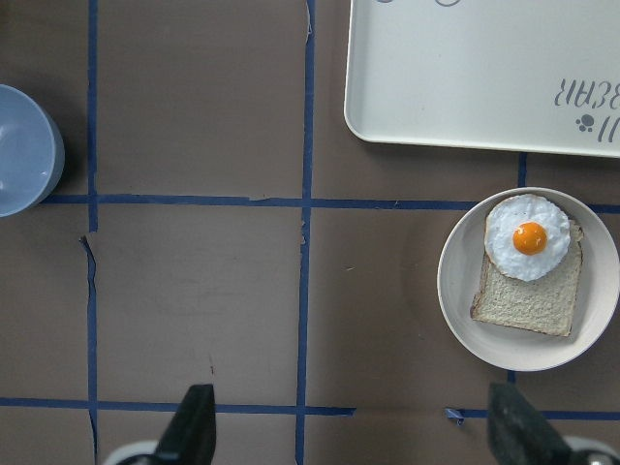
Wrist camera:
Is the spot at pixel (186,285) at less than 210 mm from the camera? no
nearer the camera? the spot at pixel (16,116) or the spot at pixel (510,439) spot at pixel (510,439)
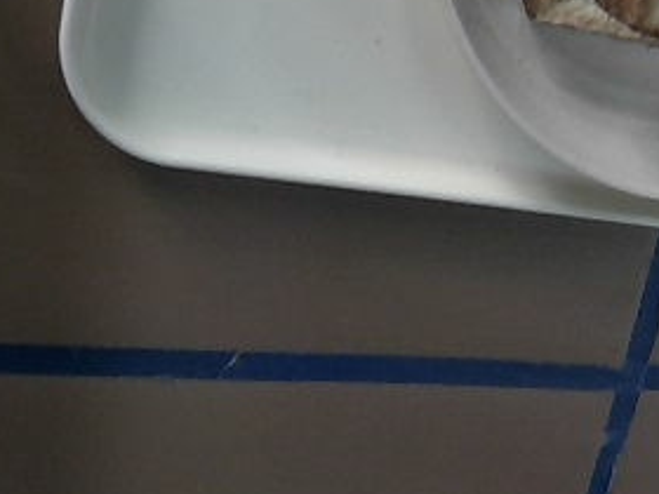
Is the spot at pixel (617,384) at less than 900 mm from the camera? yes
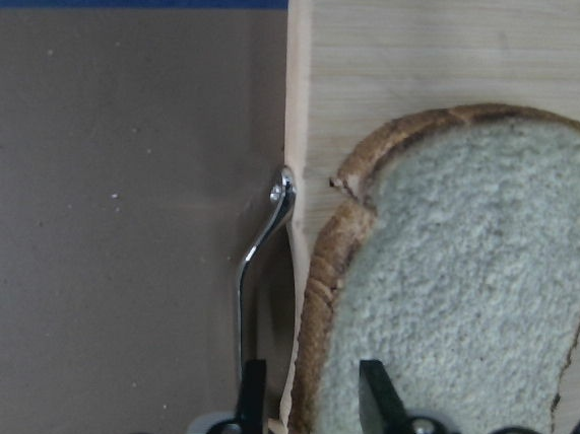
Is the spot at pixel (208,58) at less than 200 mm from the camera? yes
